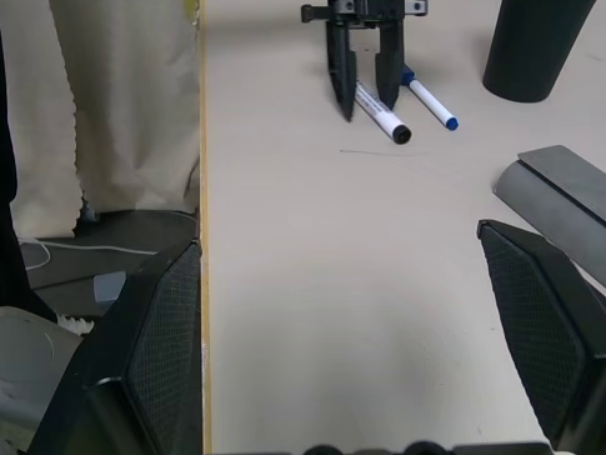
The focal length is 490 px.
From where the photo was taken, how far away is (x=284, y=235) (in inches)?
11.10

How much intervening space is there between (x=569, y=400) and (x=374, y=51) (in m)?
0.445

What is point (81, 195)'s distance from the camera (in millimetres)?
1215

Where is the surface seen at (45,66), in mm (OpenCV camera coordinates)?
(-518, -323, 979)

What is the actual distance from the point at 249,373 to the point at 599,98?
15.73 inches

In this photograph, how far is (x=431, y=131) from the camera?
0.372m

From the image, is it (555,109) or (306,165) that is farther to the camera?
(555,109)

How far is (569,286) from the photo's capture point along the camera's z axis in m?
0.092

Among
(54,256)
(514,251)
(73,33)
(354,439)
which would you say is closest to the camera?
(514,251)

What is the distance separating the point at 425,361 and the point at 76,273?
3.630ft

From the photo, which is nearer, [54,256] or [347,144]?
[347,144]

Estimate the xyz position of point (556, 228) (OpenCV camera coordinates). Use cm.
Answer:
(14.9, 0.0, 28.7)

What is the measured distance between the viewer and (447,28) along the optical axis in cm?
53.1

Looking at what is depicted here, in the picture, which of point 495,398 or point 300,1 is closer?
point 495,398

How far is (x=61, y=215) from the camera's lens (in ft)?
3.989

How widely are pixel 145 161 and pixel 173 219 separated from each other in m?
0.165

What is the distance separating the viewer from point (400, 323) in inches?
9.48

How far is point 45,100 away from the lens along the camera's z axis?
1.023m

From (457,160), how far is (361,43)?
20.8cm

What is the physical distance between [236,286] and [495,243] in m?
0.159

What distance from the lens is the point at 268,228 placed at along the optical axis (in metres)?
0.286

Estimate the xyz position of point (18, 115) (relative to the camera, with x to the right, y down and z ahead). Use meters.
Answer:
(-0.602, -0.237, 1.030)

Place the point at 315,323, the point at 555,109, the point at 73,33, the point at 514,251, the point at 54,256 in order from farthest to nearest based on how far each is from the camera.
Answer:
the point at 54,256 → the point at 73,33 → the point at 555,109 → the point at 315,323 → the point at 514,251
